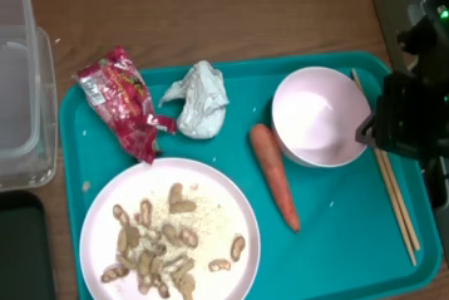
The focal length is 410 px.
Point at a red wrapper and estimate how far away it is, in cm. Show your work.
Location: (108, 79)
Endpoints: (97, 63), (157, 149)
Apparent span = sqrt((157 - 97)^2 + (149 - 63)^2) = 105 px
True span: about 11.3 cm
Distance = focal length * true span / apparent span = 410 * 11.3 / 105 = 44.1 cm
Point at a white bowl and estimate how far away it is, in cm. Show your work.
Location: (320, 106)
Endpoints: (321, 68), (321, 166)
Apparent span = 166 - 68 = 98 px
True span: about 11.4 cm
Distance = focal length * true span / apparent span = 410 * 11.4 / 98 = 47.7 cm
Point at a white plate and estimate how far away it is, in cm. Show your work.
Location: (144, 181)
Endpoints: (80, 248), (258, 248)
Apparent span = 258 - 80 = 178 px
True span: about 18.7 cm
Distance = focal length * true span / apparent span = 410 * 18.7 / 178 = 43.1 cm
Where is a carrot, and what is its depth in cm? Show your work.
Location: (262, 136)
Endpoints: (257, 124), (297, 231)
Apparent span = sqrt((297 - 257)^2 + (231 - 124)^2) = 114 px
True span: about 12.9 cm
Distance = focal length * true span / apparent span = 410 * 12.9 / 114 = 46.4 cm
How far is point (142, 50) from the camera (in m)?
0.491
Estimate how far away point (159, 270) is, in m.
0.425
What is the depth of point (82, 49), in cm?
47.8
